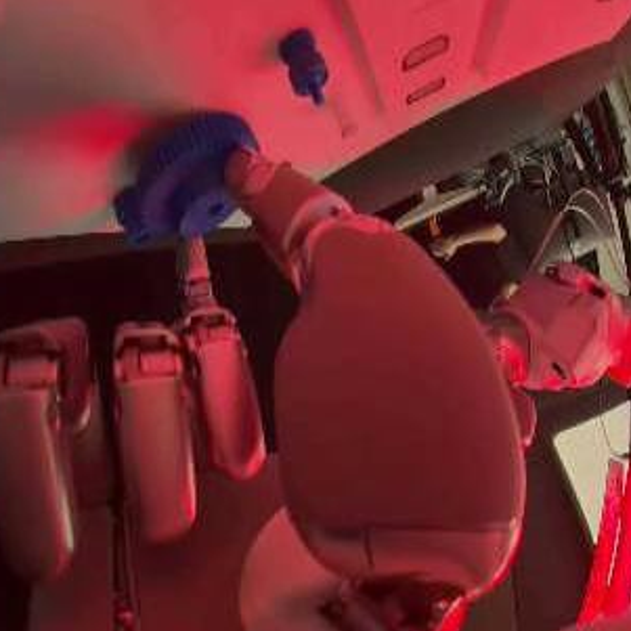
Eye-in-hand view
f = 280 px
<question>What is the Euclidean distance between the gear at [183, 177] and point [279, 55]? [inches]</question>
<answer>Approx. 2.3 inches.</answer>
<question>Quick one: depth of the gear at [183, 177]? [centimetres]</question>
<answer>Approx. 10.7 centimetres.</answer>
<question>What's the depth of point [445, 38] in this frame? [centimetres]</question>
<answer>Approx. 9.6 centimetres.</answer>
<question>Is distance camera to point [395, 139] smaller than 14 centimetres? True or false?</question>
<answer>False.</answer>
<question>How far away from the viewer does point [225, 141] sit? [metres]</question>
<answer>Approx. 0.104 metres.</answer>
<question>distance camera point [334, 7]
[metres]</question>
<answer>Approx. 0.073 metres.</answer>
